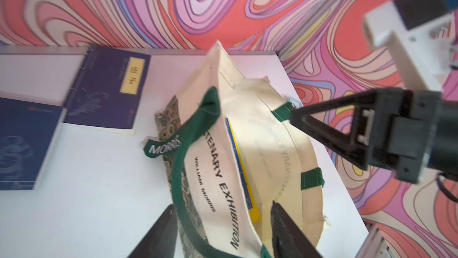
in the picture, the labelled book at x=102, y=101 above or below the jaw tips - Above.
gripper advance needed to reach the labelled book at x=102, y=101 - 255 mm.
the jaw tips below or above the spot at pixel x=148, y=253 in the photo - Above.
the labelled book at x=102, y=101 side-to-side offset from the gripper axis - Left by 242 mm.
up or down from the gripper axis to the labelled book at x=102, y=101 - Down.
